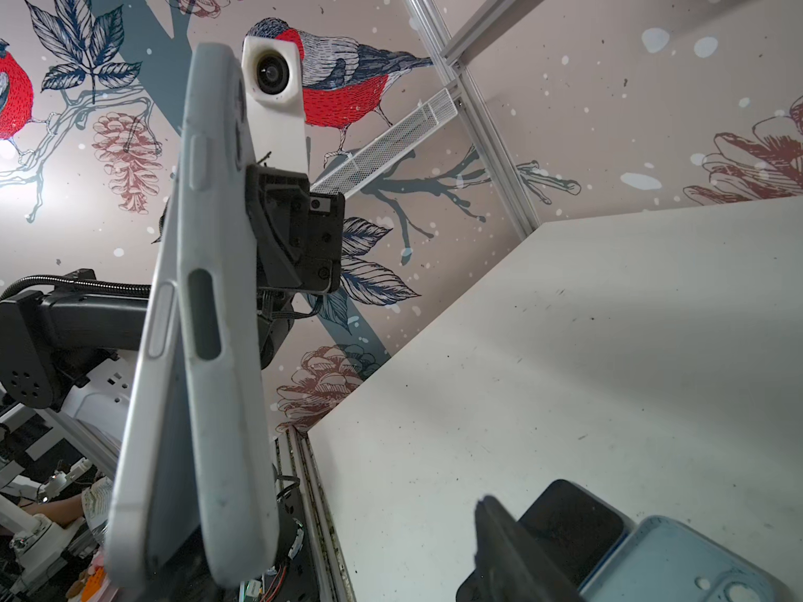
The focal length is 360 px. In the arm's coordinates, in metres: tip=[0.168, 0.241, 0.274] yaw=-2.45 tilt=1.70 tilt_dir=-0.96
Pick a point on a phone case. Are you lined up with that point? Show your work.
Phone case: at (671, 582)
Spot straight below the gripper: (355, 512)
Gap right in the picture ~ 0.096 m
Gap up in the picture ~ 0.101 m (measured in the arm's xy plane; from this camera angle, the point appears below the landing spot)
Picture right, in the arm's axes = (cos(yaw), sin(yaw)) = (cos(-2.45), sin(-2.45)) = (-0.770, -0.638)
Picture up, in the arm's axes = (-sin(yaw), cos(yaw)) = (0.638, -0.770)
Move = gap right * picture right + gap up * picture up = 0.096 * (-0.770, -0.638) + 0.101 * (0.638, -0.770) = (-0.009, -0.139) m
New position = tip + move = (0.168, 0.241) + (-0.009, -0.139) = (0.159, 0.102) m
Length of the move = sqrt((-0.009)**2 + (-0.139)**2) = 0.139 m
Lined up (within 0.02 m)? 0.139 >= 0.02, so no
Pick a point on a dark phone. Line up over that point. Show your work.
Dark phone: at (572, 524)
Spot straight below the gripper: (355, 512)
Gap right in the picture ~ 0.060 m
Gap up in the picture ~ 0.159 m (measured in the arm's xy plane; from this camera angle, the point appears below the landing spot)
Picture right, in the arm's axes = (cos(yaw), sin(yaw)) = (cos(-2.45), sin(-2.45)) = (-0.770, -0.638)
Picture up, in the arm's axes = (-sin(yaw), cos(yaw)) = (0.638, -0.770)
Move = gap right * picture right + gap up * picture up = 0.060 * (-0.770, -0.638) + 0.159 * (0.638, -0.770) = (0.055, -0.161) m
New position = tip + move = (0.168, 0.241) + (0.055, -0.161) = (0.223, 0.080) m
Length of the move = sqrt(0.055**2 + (-0.161)**2) = 0.170 m
Lined up before the move (within 0.02 m)? 0.170 >= 0.02, so no
